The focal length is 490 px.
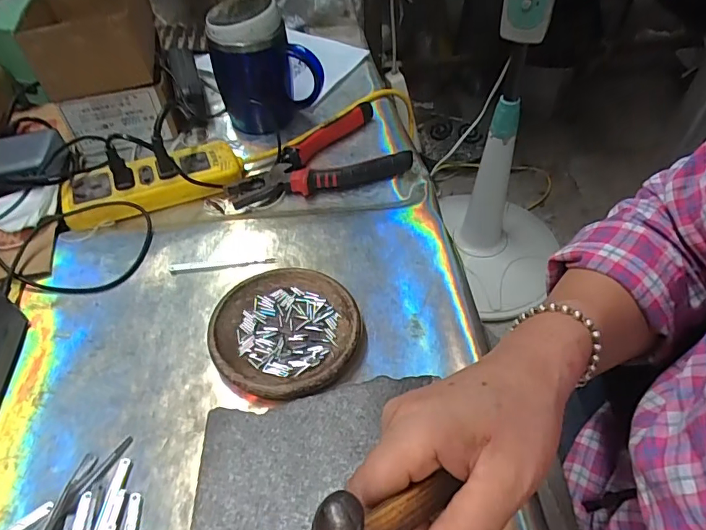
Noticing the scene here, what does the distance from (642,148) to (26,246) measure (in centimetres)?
136.3

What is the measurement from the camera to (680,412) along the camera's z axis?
25.3 centimetres

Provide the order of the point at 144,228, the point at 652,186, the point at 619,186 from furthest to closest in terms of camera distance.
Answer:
the point at 619,186 → the point at 144,228 → the point at 652,186

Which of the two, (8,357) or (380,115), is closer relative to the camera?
(8,357)

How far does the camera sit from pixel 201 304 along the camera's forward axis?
1.363 feet

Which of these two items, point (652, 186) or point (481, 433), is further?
point (652, 186)

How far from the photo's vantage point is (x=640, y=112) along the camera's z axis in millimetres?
1329

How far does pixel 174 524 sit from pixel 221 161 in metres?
0.339

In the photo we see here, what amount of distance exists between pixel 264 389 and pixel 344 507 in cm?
18.8

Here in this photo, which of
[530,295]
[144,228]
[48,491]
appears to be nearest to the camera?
[48,491]

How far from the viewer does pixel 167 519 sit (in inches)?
12.35

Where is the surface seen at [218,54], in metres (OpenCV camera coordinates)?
(-0.141, -0.220, 0.514)

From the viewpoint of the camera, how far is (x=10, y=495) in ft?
1.060

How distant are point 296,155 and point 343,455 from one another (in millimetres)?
343

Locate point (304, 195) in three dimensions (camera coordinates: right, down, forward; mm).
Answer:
(-51, -72, 515)

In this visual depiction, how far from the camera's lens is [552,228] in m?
1.158

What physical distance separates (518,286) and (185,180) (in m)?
0.754

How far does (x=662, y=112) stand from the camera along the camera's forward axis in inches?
51.00

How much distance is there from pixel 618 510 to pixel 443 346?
0.165 meters

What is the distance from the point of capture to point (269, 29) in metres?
0.503

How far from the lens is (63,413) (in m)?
0.359

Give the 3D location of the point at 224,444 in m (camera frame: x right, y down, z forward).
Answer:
(-0.075, 0.104, 0.285)
